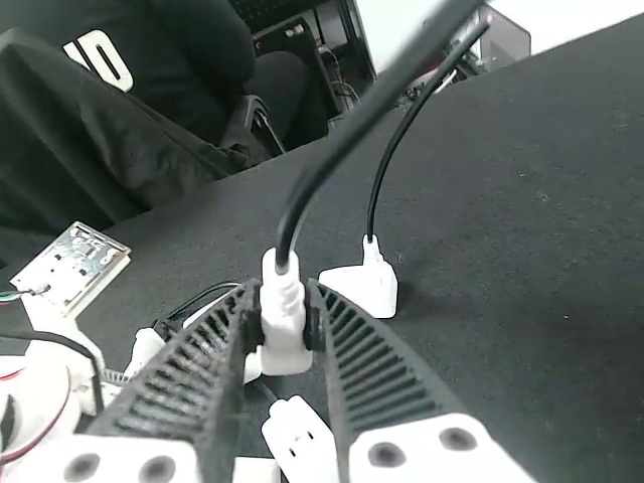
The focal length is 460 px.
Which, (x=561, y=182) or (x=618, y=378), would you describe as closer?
(x=618, y=378)

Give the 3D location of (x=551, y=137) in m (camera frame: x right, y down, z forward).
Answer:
(0.163, -0.068, 0.318)

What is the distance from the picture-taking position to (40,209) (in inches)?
17.82

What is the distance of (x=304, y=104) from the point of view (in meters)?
1.196

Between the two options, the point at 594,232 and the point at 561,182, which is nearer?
the point at 594,232

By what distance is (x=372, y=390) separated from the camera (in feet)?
0.300

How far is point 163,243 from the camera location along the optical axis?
42.3cm

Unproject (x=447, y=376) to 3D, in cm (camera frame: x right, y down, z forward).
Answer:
(6.9, 7.5, 24.1)

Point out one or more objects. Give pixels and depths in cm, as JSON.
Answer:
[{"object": "two-prong plug", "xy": [284, 326], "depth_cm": 12.5}]

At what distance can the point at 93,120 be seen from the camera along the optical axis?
0.417 m

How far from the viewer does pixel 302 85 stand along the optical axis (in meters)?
1.154

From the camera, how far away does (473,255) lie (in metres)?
0.283

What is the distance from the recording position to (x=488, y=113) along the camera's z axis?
1.180 ft

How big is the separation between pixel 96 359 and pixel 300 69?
40.86 inches

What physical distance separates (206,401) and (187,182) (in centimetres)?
40.1

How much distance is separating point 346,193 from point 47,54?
10.99 inches

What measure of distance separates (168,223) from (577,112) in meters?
0.354

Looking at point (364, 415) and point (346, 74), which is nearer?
point (364, 415)
